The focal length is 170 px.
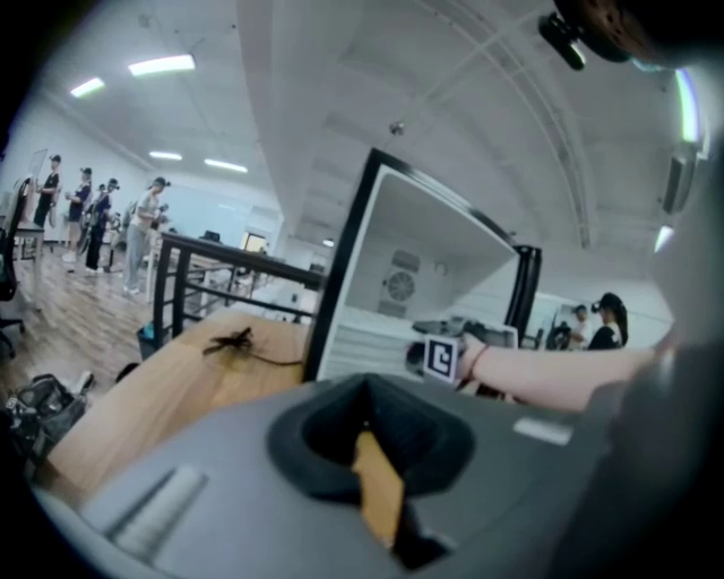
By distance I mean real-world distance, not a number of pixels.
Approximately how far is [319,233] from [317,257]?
2.424 ft

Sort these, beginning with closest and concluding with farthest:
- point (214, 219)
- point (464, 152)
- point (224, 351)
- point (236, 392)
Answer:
point (236, 392) < point (224, 351) < point (464, 152) < point (214, 219)

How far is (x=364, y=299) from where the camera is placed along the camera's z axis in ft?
1.444

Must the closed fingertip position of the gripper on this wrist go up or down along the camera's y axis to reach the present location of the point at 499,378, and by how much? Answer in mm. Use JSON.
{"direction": "down", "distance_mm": 51}

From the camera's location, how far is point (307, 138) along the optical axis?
1.944 metres

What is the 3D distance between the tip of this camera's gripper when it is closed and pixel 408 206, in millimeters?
277

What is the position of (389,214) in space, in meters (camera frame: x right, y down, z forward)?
(0.055, -0.158, 0.327)

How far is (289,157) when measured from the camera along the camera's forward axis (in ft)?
6.621

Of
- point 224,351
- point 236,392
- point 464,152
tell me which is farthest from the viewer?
point 464,152

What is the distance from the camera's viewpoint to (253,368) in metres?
0.365

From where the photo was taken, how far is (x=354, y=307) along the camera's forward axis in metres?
0.436

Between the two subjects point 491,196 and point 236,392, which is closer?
point 236,392

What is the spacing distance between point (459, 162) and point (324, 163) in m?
2.502

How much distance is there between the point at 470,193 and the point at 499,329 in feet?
12.543

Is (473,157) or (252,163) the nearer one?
(473,157)

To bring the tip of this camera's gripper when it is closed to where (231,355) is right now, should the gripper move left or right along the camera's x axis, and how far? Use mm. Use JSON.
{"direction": "left", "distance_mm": 357}

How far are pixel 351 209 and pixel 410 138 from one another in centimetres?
305.0

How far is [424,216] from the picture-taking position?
0.299 meters

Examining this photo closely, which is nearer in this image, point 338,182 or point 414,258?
point 414,258

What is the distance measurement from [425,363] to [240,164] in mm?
4860

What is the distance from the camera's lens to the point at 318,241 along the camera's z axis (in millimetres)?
5074

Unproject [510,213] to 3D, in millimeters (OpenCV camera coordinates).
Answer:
(3157, -1675, 2756)

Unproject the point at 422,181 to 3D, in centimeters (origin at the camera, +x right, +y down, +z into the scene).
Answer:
(9.2, -17.0, 22.7)

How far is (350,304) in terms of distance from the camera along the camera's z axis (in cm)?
43.3

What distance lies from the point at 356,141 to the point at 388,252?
10.272 ft

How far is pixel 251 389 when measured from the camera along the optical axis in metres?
0.295

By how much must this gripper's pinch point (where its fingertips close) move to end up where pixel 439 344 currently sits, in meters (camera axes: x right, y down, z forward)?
(0.089, 0.014, 0.090)
